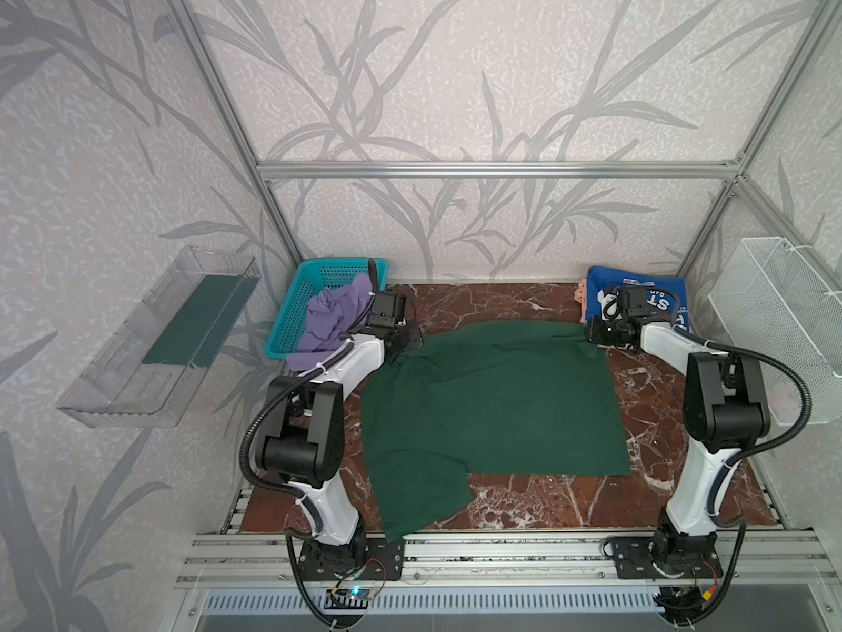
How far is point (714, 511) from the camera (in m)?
0.61
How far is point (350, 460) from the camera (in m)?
0.88
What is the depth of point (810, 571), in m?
0.74
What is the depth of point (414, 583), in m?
0.73
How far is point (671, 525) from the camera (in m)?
0.66
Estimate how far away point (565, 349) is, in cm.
106.4
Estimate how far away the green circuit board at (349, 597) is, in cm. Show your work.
True size ≈ 8.8 cm
Endpoints: (325, 597), (373, 597)
Apparent size = 373 − 325 = 48 px
Focal length ≈ 390 px
Distance from the camera = focal length × true size ÷ apparent size = 390 × 8.8 ÷ 48 = 71.5 cm
